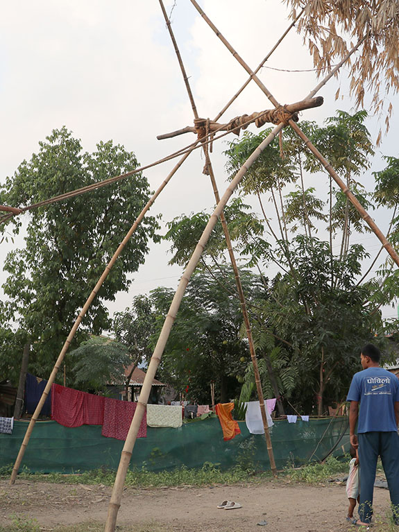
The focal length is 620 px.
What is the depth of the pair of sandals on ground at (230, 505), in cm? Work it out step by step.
Edge pixels: (217, 506), (241, 506)
True size: about 27.4 cm
Apparent size = 241 - 217 = 24 px
Depth = focal length * true size / apparent size = 620 * 27.4 / 24 = 707.8 cm
